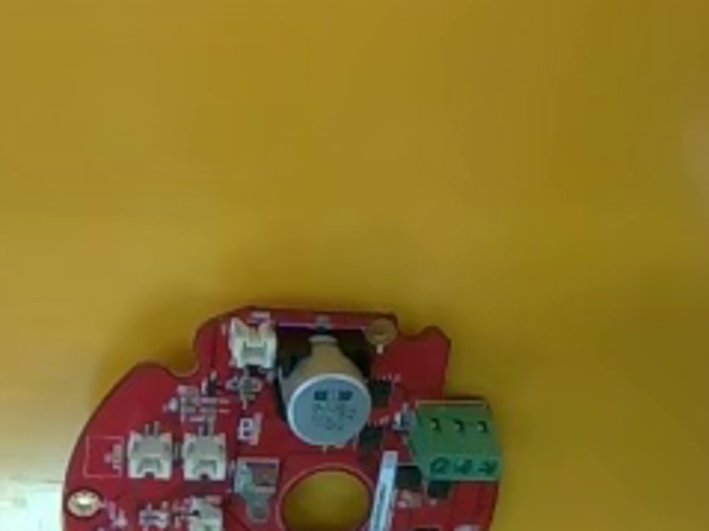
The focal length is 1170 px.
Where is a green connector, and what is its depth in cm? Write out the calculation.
Position in the image: (455, 440)
Endpoints: (410, 442), (496, 442)
Span in the image = 496 − 410 = 86 px
Actual span ≈ 1.8 cm
Distance = focal length × actual span / span in the image = 1170 × 1.8 / 86 = 24.5 cm
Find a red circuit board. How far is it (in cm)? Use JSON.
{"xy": [143, 487], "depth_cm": 23.1}
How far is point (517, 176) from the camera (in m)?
0.228
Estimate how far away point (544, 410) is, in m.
0.246
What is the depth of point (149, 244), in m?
0.232
